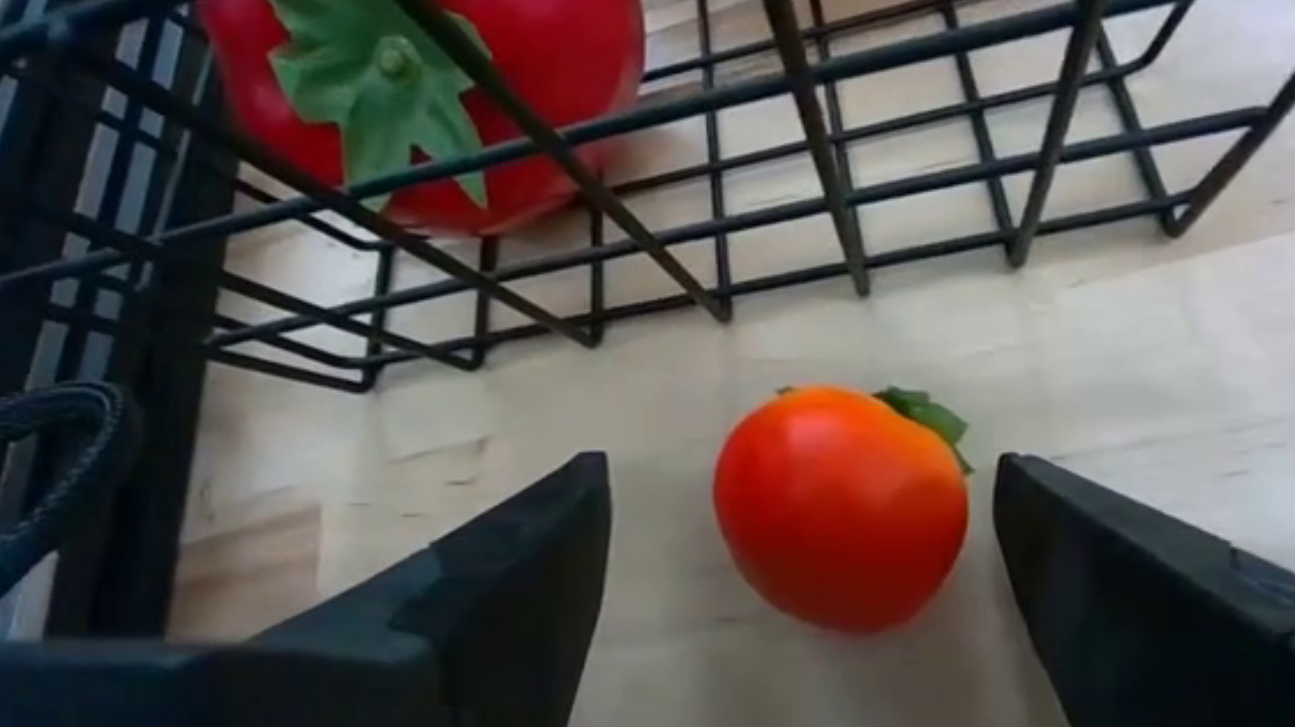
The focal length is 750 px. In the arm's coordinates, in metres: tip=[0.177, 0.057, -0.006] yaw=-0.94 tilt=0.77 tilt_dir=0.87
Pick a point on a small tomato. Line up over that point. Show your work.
Small tomato: pixel (841, 504)
Going straight down, the gripper lands at: (807, 483)
Error right in the image ≈ 0.005 m
Error up in the image ≈ -0.006 m
Image right, in the arm's axes = (cos(yaw), sin(yaw)) = (cos(-0.94), sin(-0.94)) = (0.590, -0.808)
Image up, in the arm's axes = (-sin(yaw), cos(yaw)) = (0.808, 0.590)
Move = error right · image right + error up · image up = 0.005 · (0.590, -0.808) + (-0.006) · (0.808, 0.590) = (-0.002, -0.008) m
Goal = tip + move = (0.177, 0.057) + (-0.002, -0.008) = (0.175, 0.049) m
Distance to move = √((-0.002)² + (-0.008)²) = 0.008 m
Lined up already (within 0.02 m)? 0.008 < 0.02, so yes
